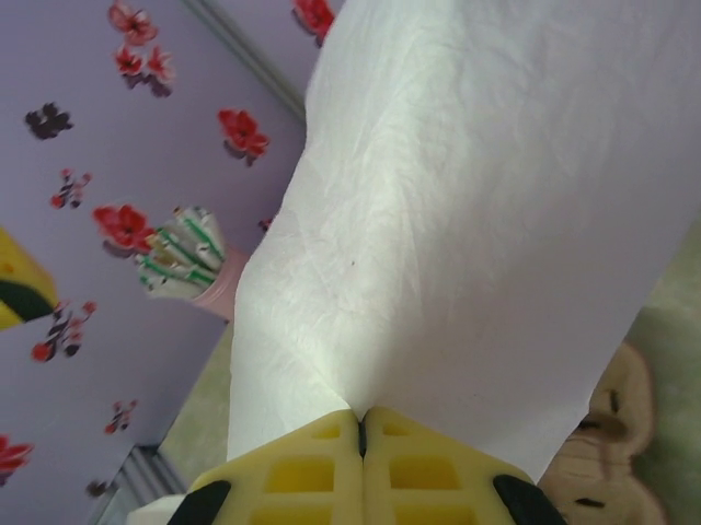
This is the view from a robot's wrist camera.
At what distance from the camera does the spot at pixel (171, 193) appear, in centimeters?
75.3 cm
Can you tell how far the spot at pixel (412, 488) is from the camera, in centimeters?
7.1 cm
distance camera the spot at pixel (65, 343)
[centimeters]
68.9 cm
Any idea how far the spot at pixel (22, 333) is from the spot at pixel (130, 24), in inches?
19.9 in
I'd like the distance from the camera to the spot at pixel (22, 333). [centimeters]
64.6 cm
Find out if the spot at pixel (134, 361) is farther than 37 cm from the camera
yes
